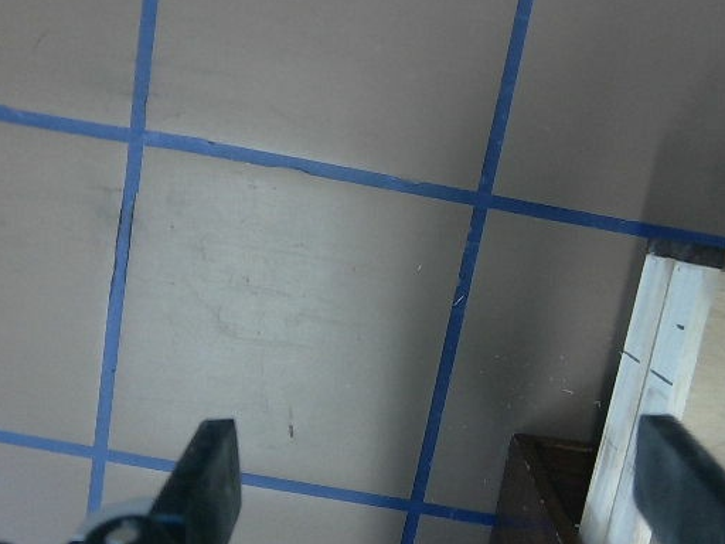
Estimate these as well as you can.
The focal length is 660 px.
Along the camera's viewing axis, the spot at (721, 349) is 35.0 centimeters out.
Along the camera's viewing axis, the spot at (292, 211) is 45.6 centimeters out.
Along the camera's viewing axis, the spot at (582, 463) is 45.6 centimeters out.
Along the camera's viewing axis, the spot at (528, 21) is 42.5 centimeters out.
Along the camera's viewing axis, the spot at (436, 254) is 45.8 centimeters out.
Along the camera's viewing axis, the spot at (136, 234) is 46.2 centimeters out.
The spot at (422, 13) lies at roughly 42.6 centimeters from the camera.
